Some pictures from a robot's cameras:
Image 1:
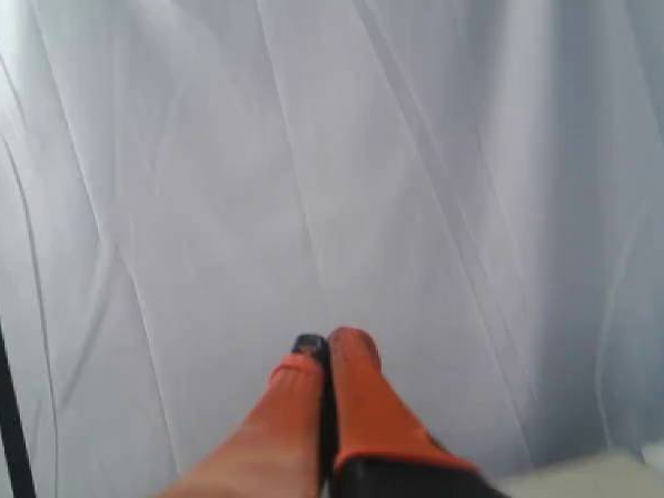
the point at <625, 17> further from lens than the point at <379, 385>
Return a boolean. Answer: true
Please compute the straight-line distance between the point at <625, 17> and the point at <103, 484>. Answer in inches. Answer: 33.5 inches
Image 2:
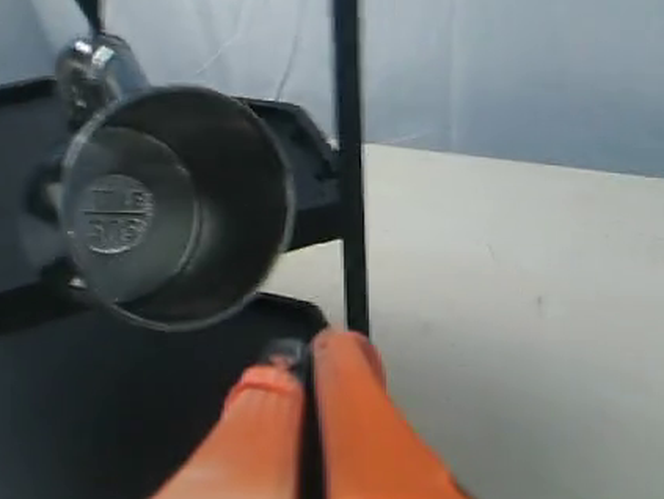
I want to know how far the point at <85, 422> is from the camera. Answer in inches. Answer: 19.5 inches
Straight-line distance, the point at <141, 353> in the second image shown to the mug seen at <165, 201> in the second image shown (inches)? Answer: 9.5 inches
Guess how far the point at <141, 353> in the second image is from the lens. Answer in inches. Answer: 21.2 inches
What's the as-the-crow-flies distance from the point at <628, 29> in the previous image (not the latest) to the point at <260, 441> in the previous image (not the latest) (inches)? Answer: 29.5 inches
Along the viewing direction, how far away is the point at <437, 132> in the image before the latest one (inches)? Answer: 26.0 inches
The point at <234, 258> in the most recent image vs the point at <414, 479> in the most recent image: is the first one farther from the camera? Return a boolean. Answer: true
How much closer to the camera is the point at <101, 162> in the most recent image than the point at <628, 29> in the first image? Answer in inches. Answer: 14.0 inches
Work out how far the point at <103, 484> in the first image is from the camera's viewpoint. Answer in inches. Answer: 27.1 inches
